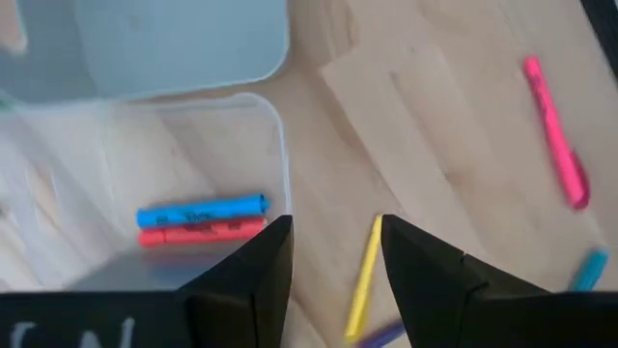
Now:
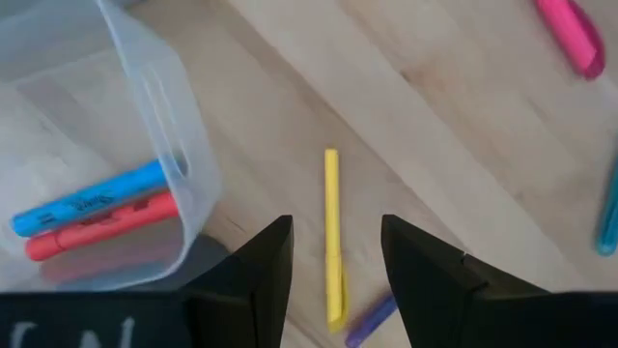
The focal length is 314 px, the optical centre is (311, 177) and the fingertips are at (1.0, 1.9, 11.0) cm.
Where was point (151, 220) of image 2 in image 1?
[238, 238]
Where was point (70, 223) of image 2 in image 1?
[177, 226]
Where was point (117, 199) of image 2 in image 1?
[216, 217]
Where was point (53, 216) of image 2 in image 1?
[167, 218]
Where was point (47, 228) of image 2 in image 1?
[158, 225]
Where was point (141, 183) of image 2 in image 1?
[239, 210]
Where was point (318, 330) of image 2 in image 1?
[336, 340]
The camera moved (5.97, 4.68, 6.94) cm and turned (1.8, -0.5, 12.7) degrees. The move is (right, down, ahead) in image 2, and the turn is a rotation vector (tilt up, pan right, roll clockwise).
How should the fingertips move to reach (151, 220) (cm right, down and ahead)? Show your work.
In image 1: (238, 238)
Lens distortion: small
With the camera's turn undone = (238, 238) rotated by (-1.8, 0.5, -12.7) degrees = (257, 262)
Disparity in x = 257 − 151 = 106 px
Pixels from centre = 257 − 311 = -54 px
Depth = (focal length × move right − pixels from centre × move ahead) / disparity = (314 × 5.97 − (-54) × 6.94) / 106 = (1874.58 − (-374.76)) / 106 = 2249.34 / 106 = 21.2 cm
Right of the camera ≈ -11.0 cm
Down from the camera ≈ 3.0 cm
Offset = (right, down, depth) − fingertips = (-11.0, 3.0, 21.2) − (1.0, 1.9, 11.0) = (-12.0, 1.1, 10.2) cm
If I closed now, would that point be between the fingertips? no
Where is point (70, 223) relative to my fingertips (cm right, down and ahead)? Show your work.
In image 1: (177, 226)
Lens distortion: small
With the camera's turn undone = (177, 226) rotated by (-1.8, 0.5, -12.7) degrees = (194, 264)
Disparity in x = 194 − 70 = 124 px
Pixels from centre = 194 − 311 = -117 px
Depth = (focal length × move right − pixels from centre × move ahead) / disparity = (314 × 5.97 − (-117) × 6.94) / 124 = (1874.58 − (-811.98)) / 124 = 2686.56 / 124 = 21.7 cm
Right of the camera ≈ -16.9 cm
Down from the camera ≈ 3.3 cm
Offset = (right, down, depth) − fingertips = (-16.9, 3.3, 21.7) − (1.0, 1.9, 11.0) = (-17.9, 1.4, 10.7) cm
If I closed now, would that point be between the fingertips? no
